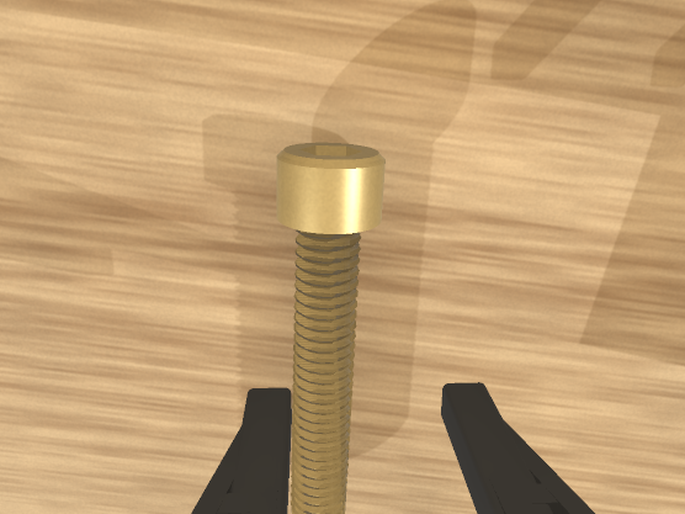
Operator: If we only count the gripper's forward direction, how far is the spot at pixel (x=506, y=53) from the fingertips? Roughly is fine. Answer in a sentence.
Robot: Along the gripper's pointing direction, the spot at pixel (x=506, y=53) lies ahead of the fingertips by 4cm.
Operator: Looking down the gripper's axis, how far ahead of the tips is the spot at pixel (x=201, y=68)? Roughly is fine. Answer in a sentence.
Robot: Counting only the direction the gripper points, the spot at pixel (x=201, y=68) is ahead of the jaw tips by 5cm.
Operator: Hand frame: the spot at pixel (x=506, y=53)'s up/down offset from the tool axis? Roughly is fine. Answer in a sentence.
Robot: In the end effector's frame, the spot at pixel (x=506, y=53)'s up/down displacement from the approach line is 6cm up.
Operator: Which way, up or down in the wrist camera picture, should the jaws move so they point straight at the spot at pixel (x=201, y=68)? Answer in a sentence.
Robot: From the wrist cam's viewpoint, getting the tool on the spot at pixel (x=201, y=68) means going up.
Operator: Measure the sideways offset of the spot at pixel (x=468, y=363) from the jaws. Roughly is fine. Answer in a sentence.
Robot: Measured left/right from the fingertips, the spot at pixel (x=468, y=363) sits 3cm right.
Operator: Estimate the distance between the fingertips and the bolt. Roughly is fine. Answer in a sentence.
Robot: The straight-line distance between the gripper tips and the bolt is 3cm.
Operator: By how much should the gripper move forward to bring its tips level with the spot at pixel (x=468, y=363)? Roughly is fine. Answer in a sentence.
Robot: Only counting the approach direction, the spot at pixel (x=468, y=363) is forward of the fingertip plane by 4cm.
